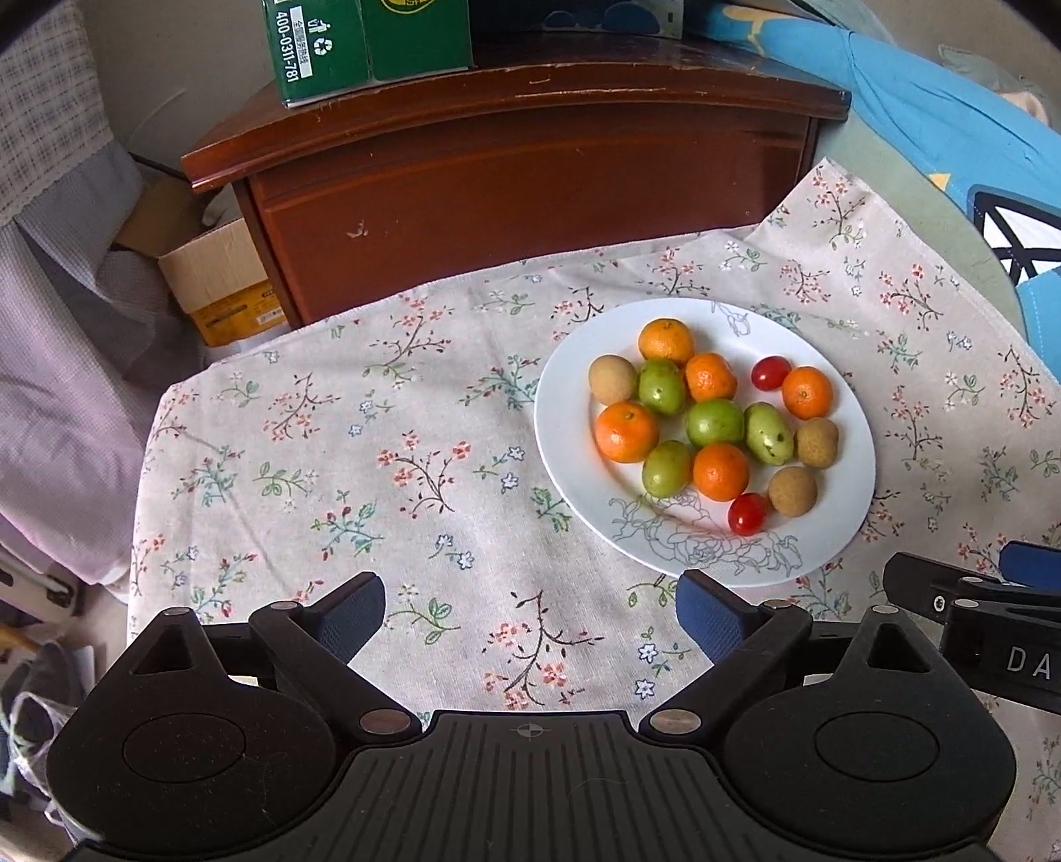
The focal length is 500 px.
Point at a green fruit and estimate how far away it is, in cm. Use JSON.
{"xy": [668, 465], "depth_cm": 23.5}
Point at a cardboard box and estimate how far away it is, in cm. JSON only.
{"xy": [215, 276], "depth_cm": 38.5}
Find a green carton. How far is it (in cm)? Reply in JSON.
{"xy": [340, 64], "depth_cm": 19.5}
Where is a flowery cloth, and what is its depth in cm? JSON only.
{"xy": [373, 438], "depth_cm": 28.4}
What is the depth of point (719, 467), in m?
0.229
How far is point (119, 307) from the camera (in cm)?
33.0
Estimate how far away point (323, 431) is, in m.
0.289
